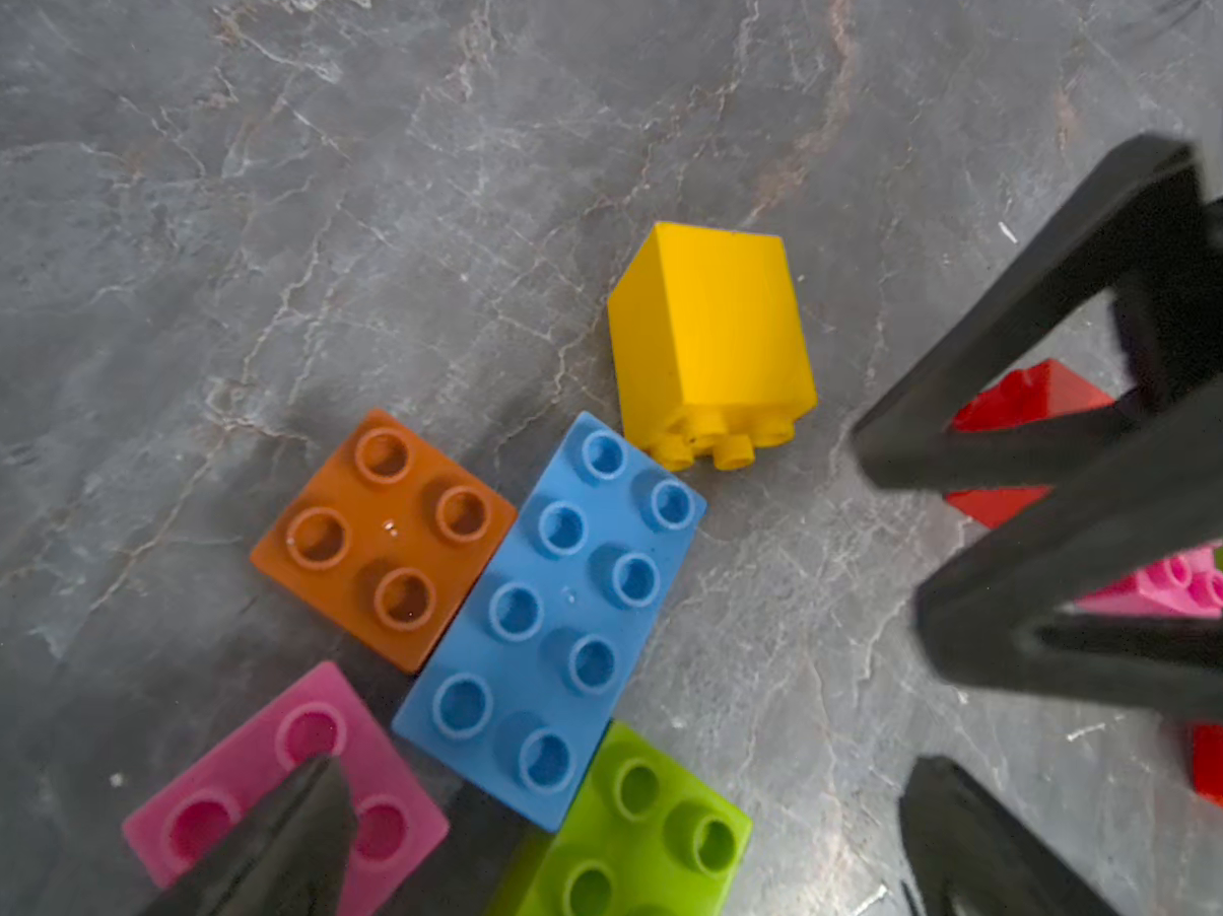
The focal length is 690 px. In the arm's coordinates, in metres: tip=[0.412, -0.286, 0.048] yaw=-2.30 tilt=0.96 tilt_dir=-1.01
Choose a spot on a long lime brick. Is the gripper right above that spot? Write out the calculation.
Long lime brick: at (607, 890)
Where the gripper would land: (581, 808)
Gap right in the image ≈ 0.005 m
Gap up in the image ≈ -0.012 m
Image right, in the arm's axes = (cos(yaw), sin(yaw)) = (cos(-2.30), sin(-2.30)) = (-0.666, -0.746)
Image up, in the arm's axes = (-sin(yaw), cos(yaw)) = (0.746, -0.666)
Move = gap right · image right + gap up · image up = 0.005 · (-0.666, -0.746) + (-0.012) · (0.746, -0.666) = (-0.012, 0.004) m
Goal = tip + move = (0.412, -0.286) + (-0.012, 0.004) = (0.400, -0.282) m
Distance to move = √((-0.012)² + 0.004²) = 0.013 m
Lined up (within 0.02 m)? 0.013 < 0.02, so yes
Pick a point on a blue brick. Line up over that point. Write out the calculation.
Blue brick: at (555, 617)
Where the gripper would land: (581, 808)
Gap right in the image ≈ -0.005 m
Gap up in the image ≈ 0.029 m
Image right, in the arm's axes = (cos(yaw), sin(yaw)) = (cos(-2.30), sin(-2.30)) = (-0.666, -0.746)
Image up, in the arm's axes = (-sin(yaw), cos(yaw)) = (0.746, -0.666)
Move = gap right · image right + gap up · image up = -0.005 · (-0.666, -0.746) + 0.029 · (0.746, -0.666) = (0.025, -0.016) m
Goal = tip + move = (0.412, -0.286) + (0.025, -0.016) = (0.437, -0.302) m
Distance to move = √(0.025² + (-0.016)²) = 0.030 m
Lined up already (within 0.02 m)? 0.030 ≥ 0.02, so no
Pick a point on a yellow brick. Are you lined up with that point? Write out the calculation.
Yellow brick: at (710, 331)
Where the gripper would land: (581, 808)
Gap right in the image ≈ 0.020 m
Gap up in the image ≈ 0.081 m
Image right, in the arm's axes = (cos(yaw), sin(yaw)) = (cos(-2.30), sin(-2.30)) = (-0.666, -0.746)
Image up, in the arm's axes = (-sin(yaw), cos(yaw)) = (0.746, -0.666)
Move = gap right · image right + gap up · image up = 0.020 · (-0.666, -0.746) + 0.081 · (0.746, -0.666) = (0.047, -0.069) m
Goal = tip + move = (0.412, -0.286) + (0.047, -0.069) = (0.459, -0.355) m
Distance to move = √(0.047² + (-0.069)²) = 0.083 m
Lined up (within 0.02 m)? 0.083 ≥ 0.02, so no
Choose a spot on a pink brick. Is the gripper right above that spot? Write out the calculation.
Pink brick: at (301, 730)
Where the gripper would land: (581, 808)
Gap right in the image ≈ -0.044 m
Gap up in the image ≈ 0.010 m
Image right, in the arm's axes = (cos(yaw), sin(yaw)) = (cos(-2.30), sin(-2.30)) = (-0.666, -0.746)
Image up, in the arm's axes = (-sin(yaw), cos(yaw)) = (0.746, -0.666)
Move = gap right · image right + gap up · image up = -0.044 · (-0.666, -0.746) + 0.010 · (0.746, -0.666) = (0.037, 0.026) m
Goal = tip + move = (0.412, -0.286) + (0.037, 0.026) = (0.449, -0.260) m
Distance to move = √(0.037² + 0.026²) = 0.045 m
Lined up (within 0.02 m)? 0.045 ≥ 0.02, so no
